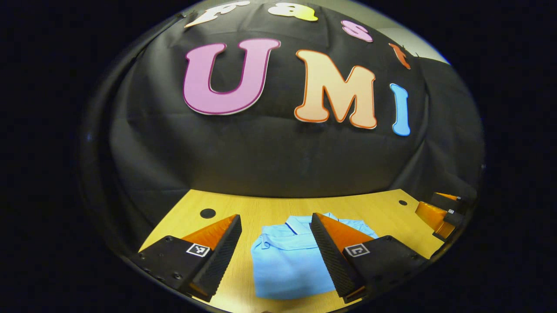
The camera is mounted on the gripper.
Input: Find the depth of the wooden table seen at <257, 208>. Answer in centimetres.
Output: 41.2 centimetres
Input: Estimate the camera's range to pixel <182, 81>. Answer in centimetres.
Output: 29.5 centimetres
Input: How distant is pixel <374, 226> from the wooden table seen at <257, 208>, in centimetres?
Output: 38.9 centimetres
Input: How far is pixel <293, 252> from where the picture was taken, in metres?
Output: 0.244 metres
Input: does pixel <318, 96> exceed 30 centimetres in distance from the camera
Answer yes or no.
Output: yes
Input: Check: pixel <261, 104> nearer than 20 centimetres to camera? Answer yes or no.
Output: no
